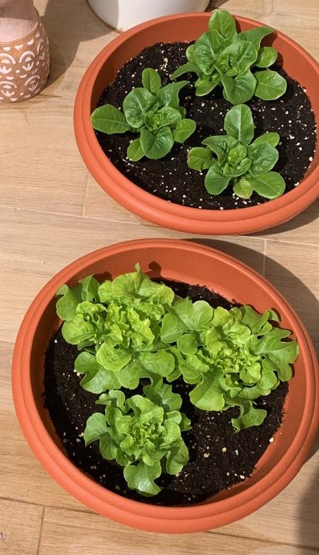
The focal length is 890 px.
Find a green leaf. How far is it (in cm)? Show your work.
Location: (185, 319)
Edge pixels: (161, 333), (209, 304)
Size in pixels = sqrt((209 - 161)^2 + (333 - 304)^2) = 56 px
Real size ≈ 6.5 cm
Distance from the camera = focal length * real size / size in pixels = 890 * 6.5 / 56 = 103.3 cm
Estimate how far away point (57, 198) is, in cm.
126.6
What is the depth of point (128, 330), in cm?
102.8
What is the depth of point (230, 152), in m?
1.145
